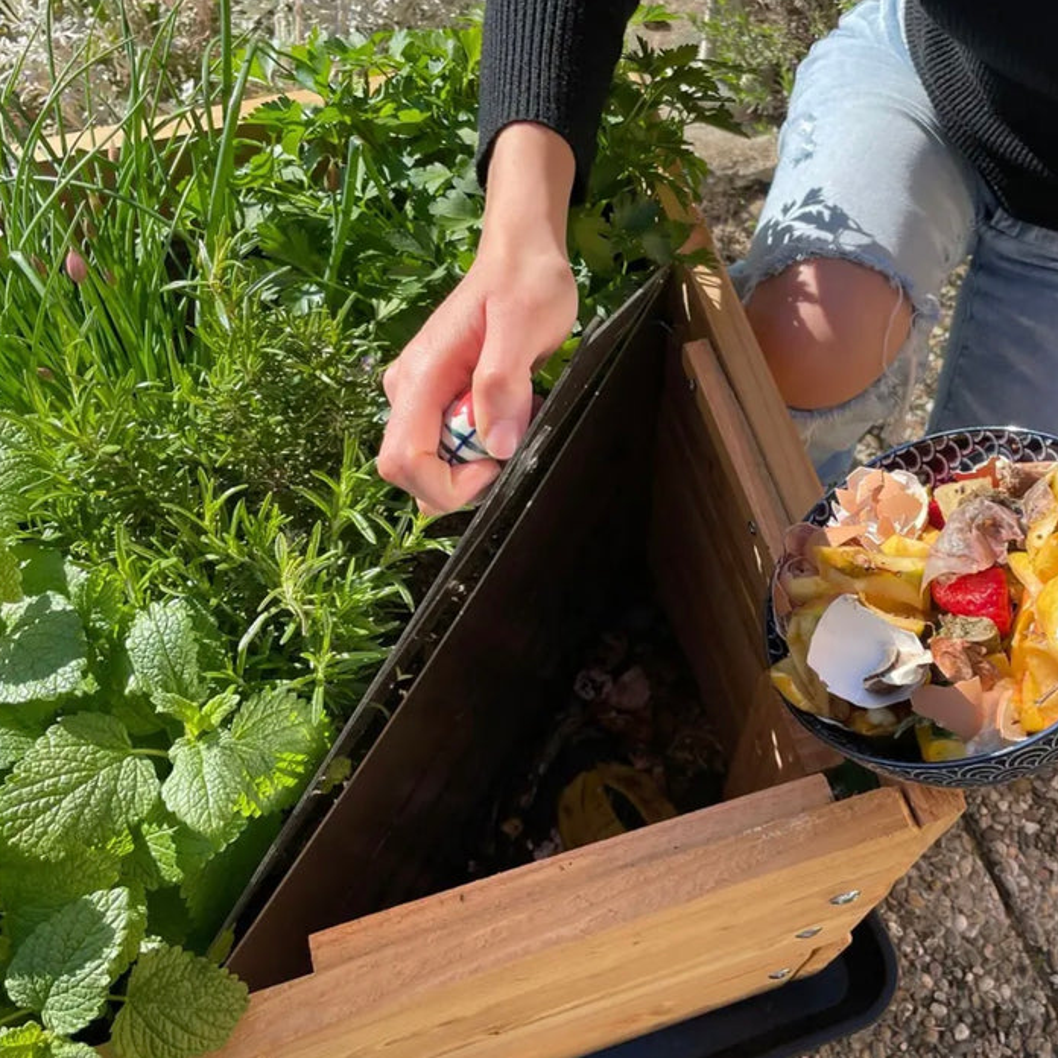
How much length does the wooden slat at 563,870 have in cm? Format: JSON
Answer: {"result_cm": 22.2}
